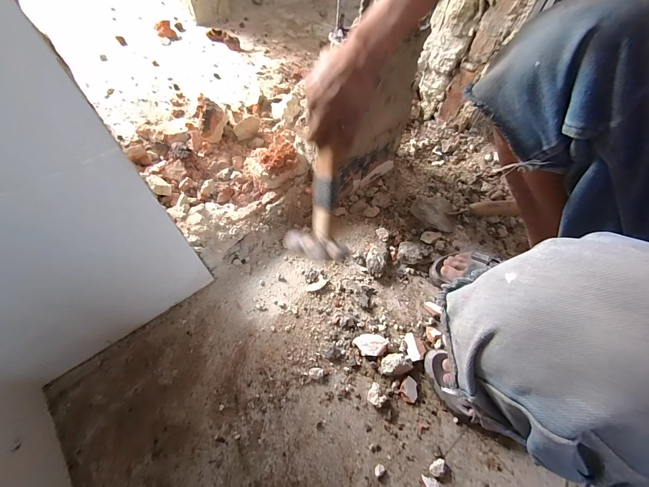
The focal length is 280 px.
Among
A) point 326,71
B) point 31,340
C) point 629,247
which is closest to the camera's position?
point 629,247

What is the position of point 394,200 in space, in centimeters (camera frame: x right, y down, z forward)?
(17.5, -10.7, 69.8)

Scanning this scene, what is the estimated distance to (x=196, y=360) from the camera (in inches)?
19.67

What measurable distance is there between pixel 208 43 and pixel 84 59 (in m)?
0.388

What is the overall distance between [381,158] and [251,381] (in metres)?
0.564

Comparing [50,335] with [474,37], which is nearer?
[50,335]

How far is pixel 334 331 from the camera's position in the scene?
1.750 ft

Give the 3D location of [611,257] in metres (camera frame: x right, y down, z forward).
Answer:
(0.141, 0.007, 0.137)

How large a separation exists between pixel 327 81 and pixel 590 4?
0.249 metres

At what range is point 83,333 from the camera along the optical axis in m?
0.461

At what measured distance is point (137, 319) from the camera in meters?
0.513

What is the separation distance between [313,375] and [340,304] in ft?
0.462

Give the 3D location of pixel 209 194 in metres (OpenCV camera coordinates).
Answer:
(-0.262, -0.112, 0.636)

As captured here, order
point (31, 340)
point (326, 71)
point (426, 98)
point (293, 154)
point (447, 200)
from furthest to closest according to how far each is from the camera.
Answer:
point (426, 98) > point (447, 200) > point (293, 154) > point (31, 340) > point (326, 71)

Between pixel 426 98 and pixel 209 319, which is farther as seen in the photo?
pixel 426 98

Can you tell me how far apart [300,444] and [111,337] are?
0.375m

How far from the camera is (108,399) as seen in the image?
0.464m

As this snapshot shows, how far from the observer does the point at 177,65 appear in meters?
0.930

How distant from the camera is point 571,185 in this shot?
12.39 inches

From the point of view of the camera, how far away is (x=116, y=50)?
0.946 meters

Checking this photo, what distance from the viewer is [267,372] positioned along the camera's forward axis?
1.622ft

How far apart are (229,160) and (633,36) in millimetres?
672

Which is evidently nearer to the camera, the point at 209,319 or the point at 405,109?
the point at 209,319
